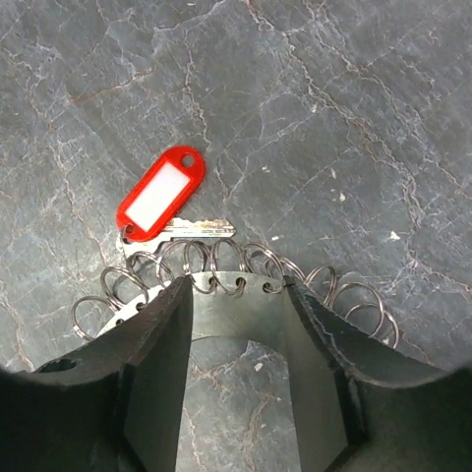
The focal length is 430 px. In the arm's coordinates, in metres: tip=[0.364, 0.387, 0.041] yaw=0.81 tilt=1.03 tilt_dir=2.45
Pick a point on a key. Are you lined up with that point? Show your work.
Key: pixel (209, 228)
Going straight down, the gripper lands at: (244, 287)
Gap right in the picture ~ -0.015 m
Gap up in the picture ~ 0.024 m
Picture right, in the arm's axes = (cos(yaw), sin(yaw)) = (cos(0.81), sin(0.81)) = (0.689, 0.724)
Picture up, in the arm's axes = (-sin(yaw), cos(yaw)) = (-0.724, 0.689)
Move = gap right * picture right + gap up * picture up = -0.015 * (0.689, 0.724) + 0.024 * (-0.724, 0.689) = (-0.028, 0.006) m
Target = tip + move = (0.364, 0.387) + (-0.028, 0.006) = (0.336, 0.393) m
Distance to move = sqrt((-0.028)**2 + 0.006**2) = 0.029 m
Lined up (within 0.02 m)? 0.029 >= 0.02, so no
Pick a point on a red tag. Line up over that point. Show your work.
Red tag: pixel (163, 191)
Going straight down, the gripper lands at: (244, 287)
Gap right in the picture ~ -0.035 m
Gap up in the picture ~ 0.041 m
Picture right, in the arm's axes = (cos(yaw), sin(yaw)) = (cos(0.81), sin(0.81)) = (0.689, 0.724)
Picture up, in the arm's axes = (-sin(yaw), cos(yaw)) = (-0.724, 0.689)
Move = gap right * picture right + gap up * picture up = -0.035 * (0.689, 0.724) + 0.041 * (-0.724, 0.689) = (-0.054, 0.003) m
Target = tip + move = (0.364, 0.387) + (-0.054, 0.003) = (0.310, 0.390) m
Distance to move = sqrt((-0.054)**2 + 0.003**2) = 0.054 m
Already lined up (within 0.02 m)? 0.054 >= 0.02, so no
